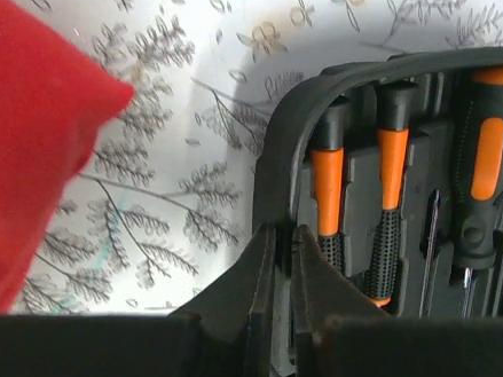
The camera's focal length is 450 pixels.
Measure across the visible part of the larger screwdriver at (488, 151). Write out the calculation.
True span ≈ 9.5 cm
Opposite edges: (475, 269), (498, 68)
Apparent span = √((498 - 475)² + (269 - 68)²) = 202 px
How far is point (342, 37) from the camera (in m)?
0.169
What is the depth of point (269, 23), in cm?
15.1
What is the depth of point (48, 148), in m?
0.100
